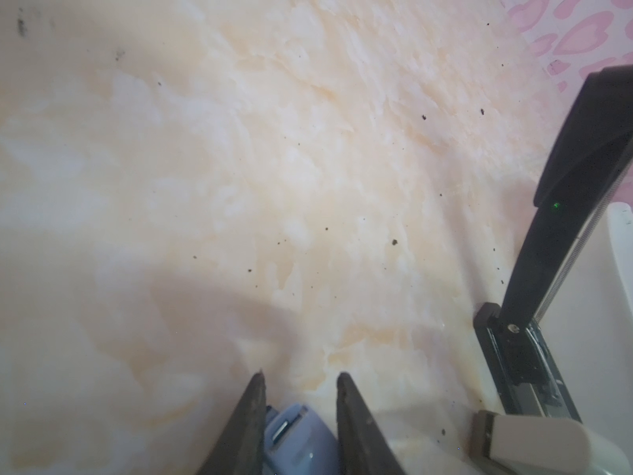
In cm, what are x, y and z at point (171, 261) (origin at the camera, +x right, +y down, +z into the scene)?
(-5.3, 0.8, 9.3)

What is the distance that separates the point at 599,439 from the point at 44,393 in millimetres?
205

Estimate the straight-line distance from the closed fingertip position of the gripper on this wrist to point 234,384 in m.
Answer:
0.025

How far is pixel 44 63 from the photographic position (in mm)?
81

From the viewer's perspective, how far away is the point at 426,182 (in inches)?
8.07

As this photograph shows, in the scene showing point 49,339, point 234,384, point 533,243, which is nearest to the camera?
point 49,339

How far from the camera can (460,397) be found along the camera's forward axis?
180 millimetres

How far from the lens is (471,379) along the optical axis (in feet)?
0.628

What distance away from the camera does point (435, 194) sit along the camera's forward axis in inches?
8.23

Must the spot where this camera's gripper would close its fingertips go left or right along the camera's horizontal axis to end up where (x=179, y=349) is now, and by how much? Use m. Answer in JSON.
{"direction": "left", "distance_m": 0.041}

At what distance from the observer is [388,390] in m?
0.144

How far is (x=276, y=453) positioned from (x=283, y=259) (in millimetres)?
66

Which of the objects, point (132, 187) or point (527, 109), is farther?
point (527, 109)

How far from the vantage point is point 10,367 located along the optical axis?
2.58 inches

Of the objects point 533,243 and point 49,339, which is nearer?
point 49,339

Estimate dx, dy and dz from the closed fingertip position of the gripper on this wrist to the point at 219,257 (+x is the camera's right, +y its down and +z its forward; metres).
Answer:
(-0.032, -0.043, 0.010)

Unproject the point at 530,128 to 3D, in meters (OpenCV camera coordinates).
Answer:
(0.299, -0.144, 0.394)

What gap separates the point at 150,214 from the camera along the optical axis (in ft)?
0.302

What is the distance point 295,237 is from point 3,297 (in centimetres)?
9.8

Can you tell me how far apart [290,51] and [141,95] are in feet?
0.284

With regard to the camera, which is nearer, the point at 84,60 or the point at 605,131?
the point at 84,60

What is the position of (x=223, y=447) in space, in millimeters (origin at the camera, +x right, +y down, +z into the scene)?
(-22, 47, 62)

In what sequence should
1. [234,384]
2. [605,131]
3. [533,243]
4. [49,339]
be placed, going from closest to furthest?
[49,339] → [234,384] → [605,131] → [533,243]

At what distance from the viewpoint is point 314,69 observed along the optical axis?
0.157 metres

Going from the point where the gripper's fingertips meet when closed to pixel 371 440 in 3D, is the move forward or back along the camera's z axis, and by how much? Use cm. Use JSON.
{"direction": "back", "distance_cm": 2.9}

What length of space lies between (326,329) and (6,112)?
13.6 cm

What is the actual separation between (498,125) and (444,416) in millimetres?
302
